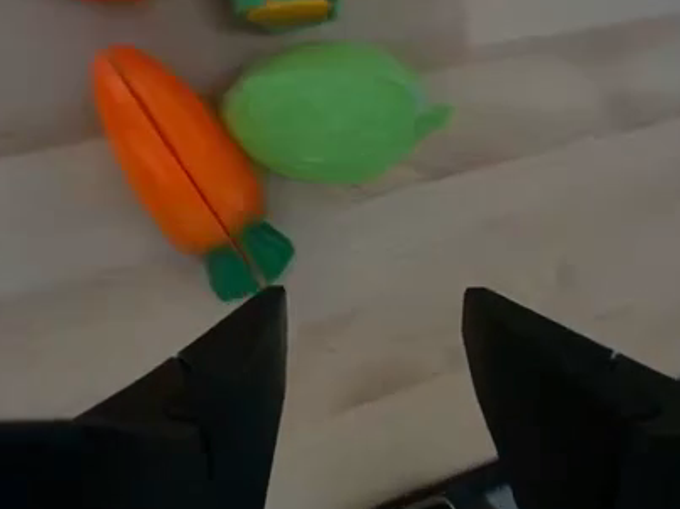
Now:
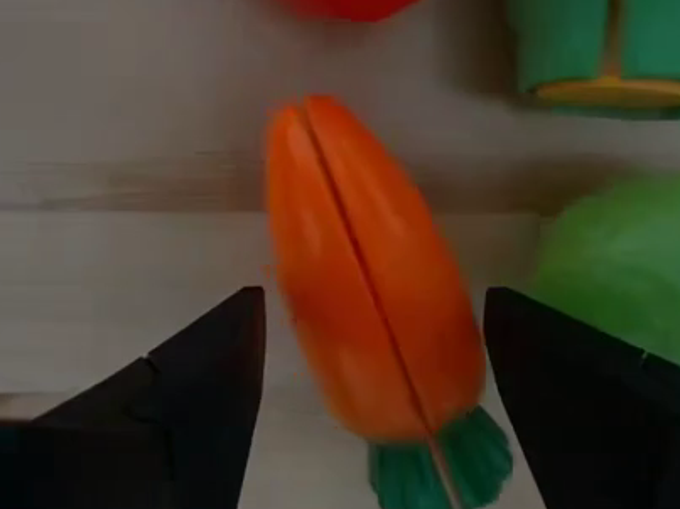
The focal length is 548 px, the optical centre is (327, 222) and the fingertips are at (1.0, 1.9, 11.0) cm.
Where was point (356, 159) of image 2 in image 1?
[150, 80]
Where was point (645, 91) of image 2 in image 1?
[297, 6]
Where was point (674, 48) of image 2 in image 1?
out of view
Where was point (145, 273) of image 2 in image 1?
[30, 197]
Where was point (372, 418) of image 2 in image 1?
[197, 238]
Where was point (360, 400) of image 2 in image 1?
[187, 230]
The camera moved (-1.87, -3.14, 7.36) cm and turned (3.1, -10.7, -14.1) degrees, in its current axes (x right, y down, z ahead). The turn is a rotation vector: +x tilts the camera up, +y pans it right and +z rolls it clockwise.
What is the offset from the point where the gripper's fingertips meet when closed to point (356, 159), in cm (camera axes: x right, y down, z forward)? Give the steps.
Same point in image 1: (150, 80)
Lens distortion: small
With the camera's turn undone = (150, 80) rotated by (-3.1, 10.7, 14.1) degrees = (292, 91)
Disparity in y = 91 - 159 = -68 px
Pixels from centre = 91 - 222 = -131 px
Depth = (focal length * move down - pixels from centre * move ahead) / disparity = (548 * (-3.14) - (-131) * 7.36) / (-68) = (-1720.72 - (-964.16)) / (-68) = -756.56 / (-68) = 11.1 cm
Right of the camera = (x - centre x) * depth / focal length = (356 - 327) * 11.1 / 548 = 0.6 cm
Down from the camera = (y - centre y) * depth / focal length = (159 - 222) * 11.1 / 548 = -1.3 cm
Offset = (right, down, depth) - fingertips = (0.6, -1.3, 11.1) - (1.0, 1.9, 11.0) = (-0.4, -3.2, 0.1) cm
Between the fingers? no
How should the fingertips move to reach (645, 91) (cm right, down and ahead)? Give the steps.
Same point in image 1: (297, 6)
Lens distortion: small
With the camera's turn undone = (297, 6) rotated by (-3.1, 10.7, 14.1) degrees = (448, 48)
Disparity in x = 448 - 645 = -197 px
Pixels from centre = 448 - 327 = 121 px
Depth = (focal length * move right - pixels from centre * move ahead) / disparity = (548 * (-1.87) - 121 * 7.36) / (-197) = (-1024.76 - 890.56) / (-197) = -1915.32 / (-197) = 9.7 cm
Right of the camera = (x - centre x) * depth / focal length = (645 - 327) * 9.7 / 548 = 5.6 cm
Down from the camera = (y - centre y) * depth / focal length = (91 - 222) * 9.7 / 548 = -2.3 cm
Offset = (right, down, depth) - fingertips = (5.6, -2.3, 9.7) - (1.0, 1.9, 11.0) = (4.6, -4.2, -1.3) cm
Between the fingers? no
